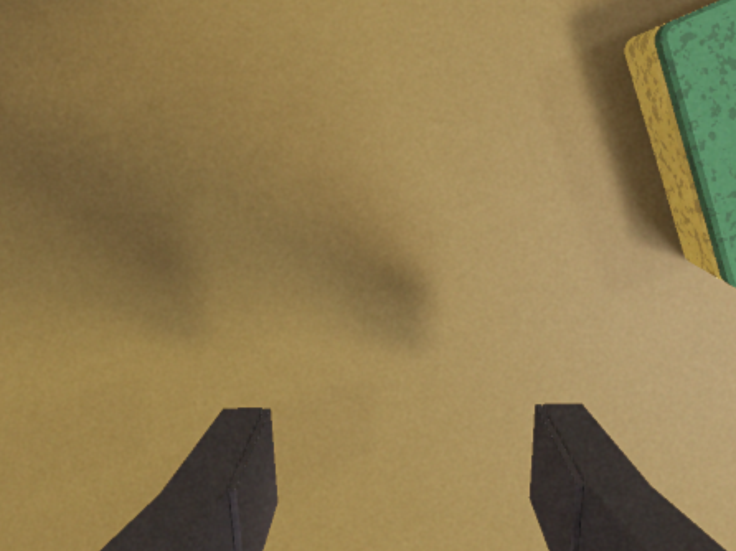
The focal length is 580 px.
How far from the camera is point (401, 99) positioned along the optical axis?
16.0 centimetres

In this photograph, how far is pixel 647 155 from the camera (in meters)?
0.15

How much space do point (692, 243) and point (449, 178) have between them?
0.07 metres

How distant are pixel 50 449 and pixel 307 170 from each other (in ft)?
0.44

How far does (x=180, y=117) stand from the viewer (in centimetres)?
16.9

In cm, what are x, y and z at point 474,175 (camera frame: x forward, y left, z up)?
(16.3, -3.0, 2.8)

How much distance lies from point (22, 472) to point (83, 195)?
10.5 cm

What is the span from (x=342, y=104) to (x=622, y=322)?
0.10m

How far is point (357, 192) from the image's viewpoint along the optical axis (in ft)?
0.55

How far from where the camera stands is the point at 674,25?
0.12 m

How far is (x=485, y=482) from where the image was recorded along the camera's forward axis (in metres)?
0.19

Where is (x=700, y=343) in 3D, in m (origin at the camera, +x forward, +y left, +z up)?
(0.167, -0.099, -0.020)

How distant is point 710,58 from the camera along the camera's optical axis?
0.401ft

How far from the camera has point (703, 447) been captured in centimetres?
17.5

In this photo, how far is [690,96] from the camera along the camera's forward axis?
12.5 centimetres

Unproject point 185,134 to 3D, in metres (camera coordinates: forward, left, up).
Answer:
(0.170, 0.052, 0.040)
